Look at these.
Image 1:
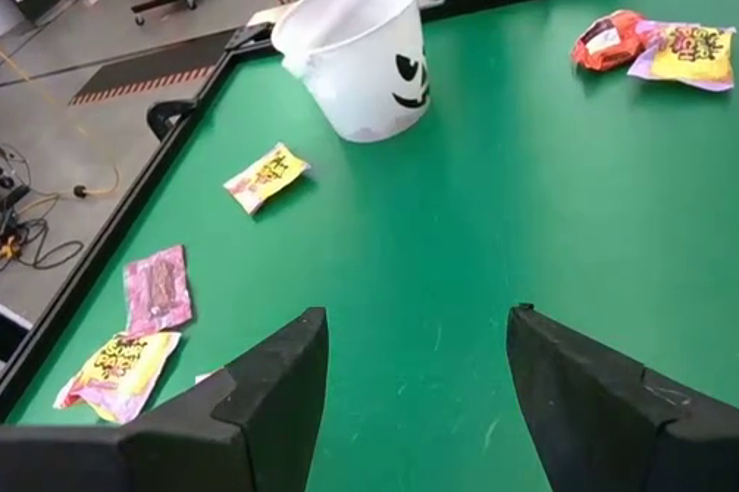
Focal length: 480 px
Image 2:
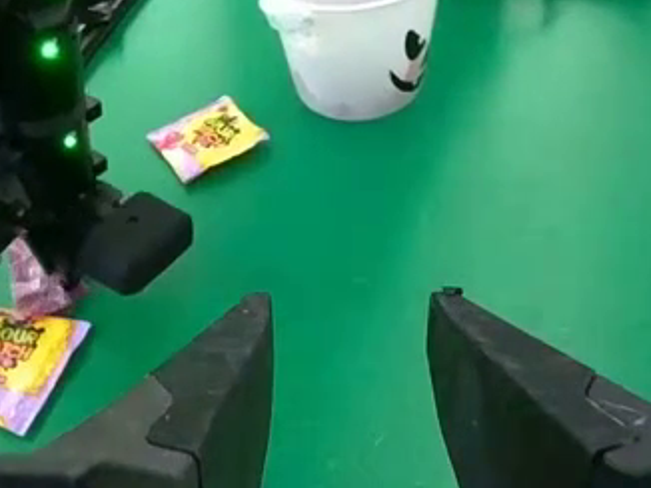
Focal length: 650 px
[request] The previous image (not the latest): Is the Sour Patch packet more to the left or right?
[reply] left
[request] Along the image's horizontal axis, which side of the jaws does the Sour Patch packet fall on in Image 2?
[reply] left
